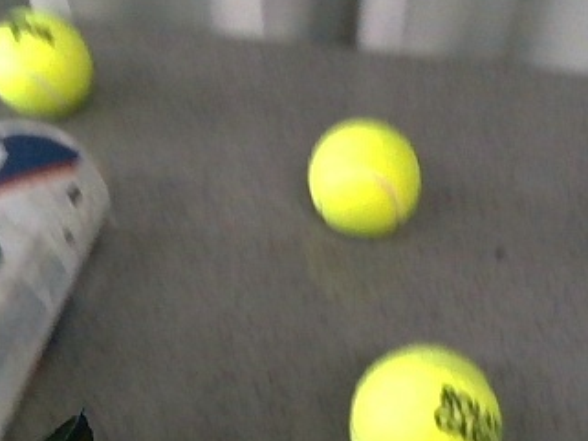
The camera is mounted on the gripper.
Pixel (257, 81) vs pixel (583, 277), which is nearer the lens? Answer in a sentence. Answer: Out of pixel (257, 81) and pixel (583, 277), closest to the camera is pixel (583, 277).
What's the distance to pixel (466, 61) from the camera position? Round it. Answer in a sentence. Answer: From the lens, pixel (466, 61) is about 0.62m away.
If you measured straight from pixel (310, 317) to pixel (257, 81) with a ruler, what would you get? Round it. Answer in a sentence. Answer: The straight-line distance between pixel (310, 317) and pixel (257, 81) is 0.24m.
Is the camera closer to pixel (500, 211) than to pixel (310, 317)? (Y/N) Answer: N
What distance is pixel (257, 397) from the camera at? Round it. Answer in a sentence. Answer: From the lens, pixel (257, 397) is about 0.37m away.
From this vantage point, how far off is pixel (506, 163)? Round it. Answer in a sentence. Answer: In camera coordinates, pixel (506, 163) has a depth of 0.52m.
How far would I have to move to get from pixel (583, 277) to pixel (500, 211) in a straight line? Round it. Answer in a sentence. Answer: The segment joining pixel (583, 277) and pixel (500, 211) has a length of 0.07m.
